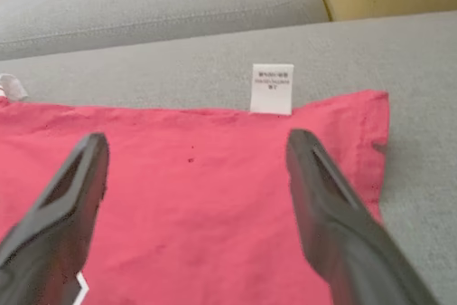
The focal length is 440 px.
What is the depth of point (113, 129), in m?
0.31
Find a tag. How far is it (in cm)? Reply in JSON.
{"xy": [273, 77], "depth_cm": 28.4}
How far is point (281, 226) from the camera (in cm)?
21.6
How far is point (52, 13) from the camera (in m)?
0.67
